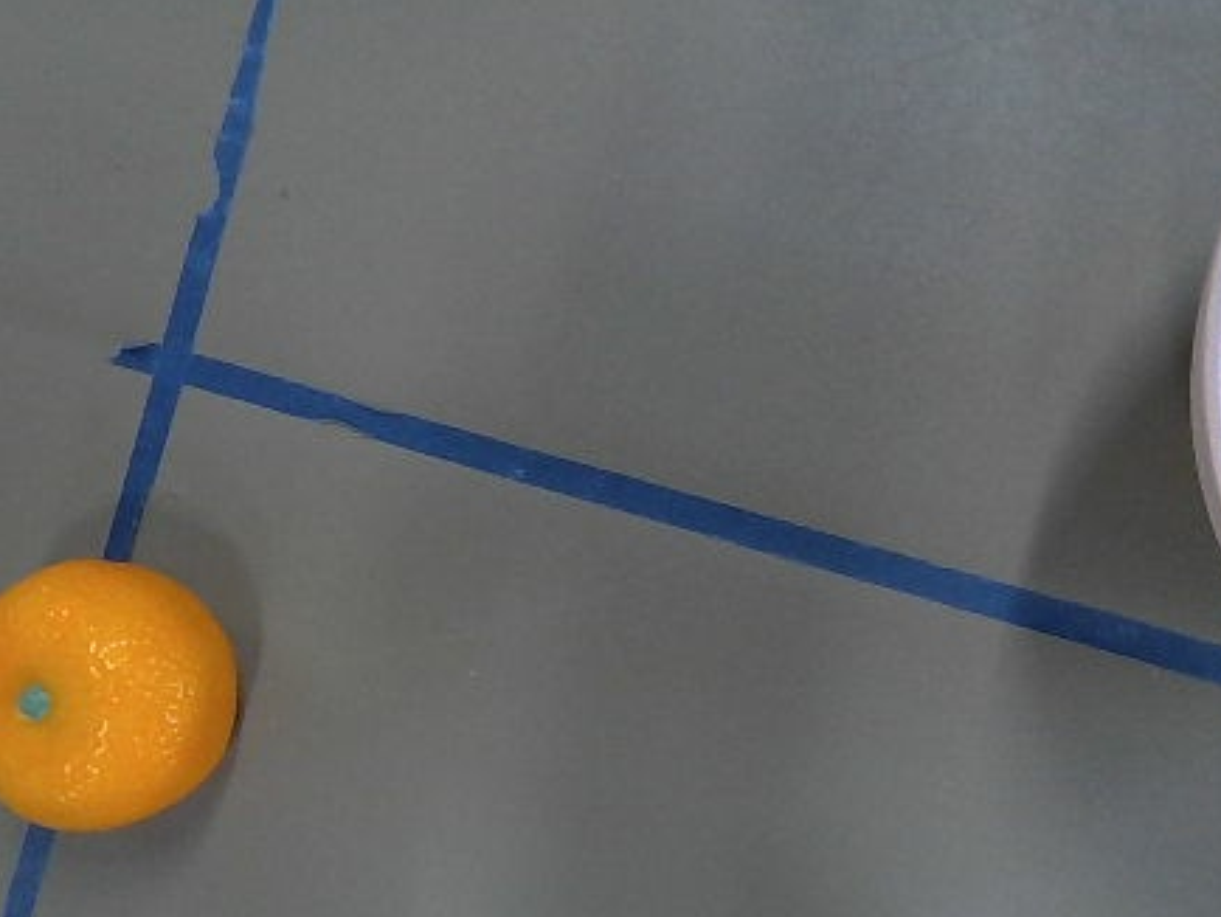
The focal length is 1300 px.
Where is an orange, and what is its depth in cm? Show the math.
Position in the image: (97, 673)
Edges: (35, 572), (155, 811)
Size in pixels = √((155 - 35)² + (811 - 572)²) = 267 px
Real size ≈ 7.2 cm
Depth = focal length · real size / size in pixels = 1300 · 7.2 / 267 = 35.1 cm
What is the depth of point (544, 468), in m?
0.371
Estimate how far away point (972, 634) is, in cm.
35.1
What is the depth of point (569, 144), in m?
0.369
